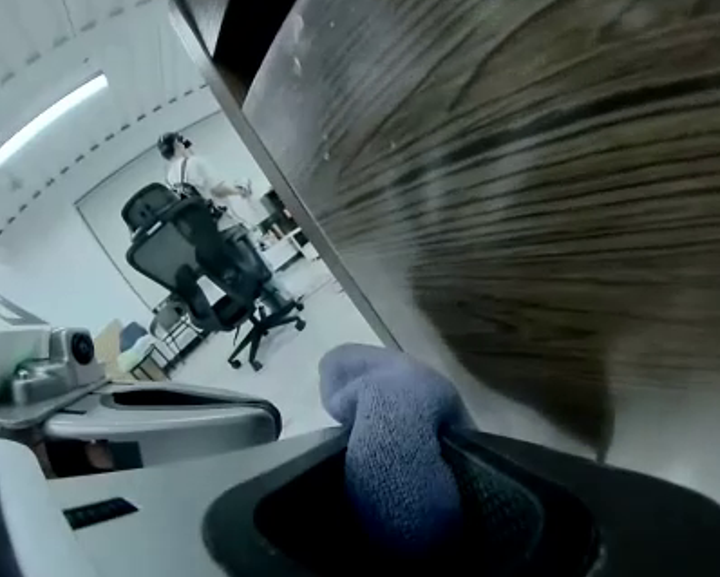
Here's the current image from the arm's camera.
Comparing how far the blue cloth near 393,445 and the point at 355,321 are from the camera, the nearer is the blue cloth near 393,445.
Looking at the point at 167,444 and the point at 208,319, what sits nearer the lens is the point at 167,444.
The segment joining the point at 167,444 and the point at 225,382 has a length of 6.4 ft.
Along the camera's viewing axis, the point at 310,369 is 4.3 ft out.
distance from the point at 333,138 to the blue cloth near 393,445 is roughly 0.3 ft
The Euclidean distance from the point at 310,369 to the point at 355,321 measures 1.1 ft.
The point at 208,319 and the point at 158,160 sit about 10.7 ft from each other.
